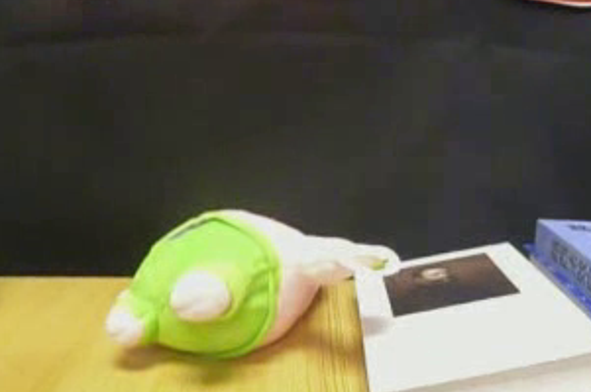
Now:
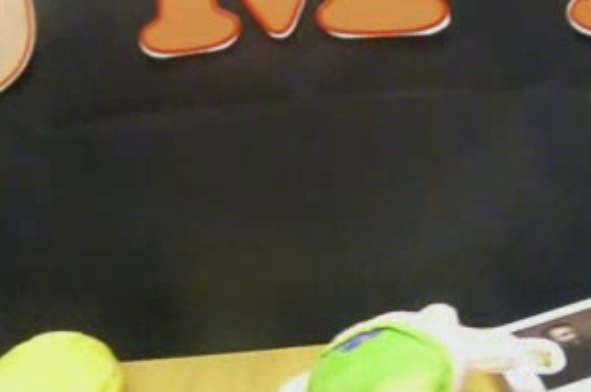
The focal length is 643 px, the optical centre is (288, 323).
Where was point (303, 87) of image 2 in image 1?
[212, 24]
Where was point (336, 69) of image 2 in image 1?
[249, 10]
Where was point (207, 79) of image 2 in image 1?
[126, 14]
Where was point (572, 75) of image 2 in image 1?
[491, 32]
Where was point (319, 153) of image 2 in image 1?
[220, 90]
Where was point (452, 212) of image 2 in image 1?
[350, 159]
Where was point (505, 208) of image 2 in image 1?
[407, 160]
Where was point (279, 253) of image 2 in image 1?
[171, 188]
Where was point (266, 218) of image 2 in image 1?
[161, 151]
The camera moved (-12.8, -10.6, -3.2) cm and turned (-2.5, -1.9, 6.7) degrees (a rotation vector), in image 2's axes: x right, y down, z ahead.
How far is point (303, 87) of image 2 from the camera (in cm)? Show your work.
In image 1: (212, 24)
Lens distortion: too large to triangulate
Estimated depth ≈ 68.5 cm
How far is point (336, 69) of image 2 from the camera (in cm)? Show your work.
In image 1: (249, 10)
Lens distortion: too large to triangulate
Estimated depth ≈ 67.3 cm
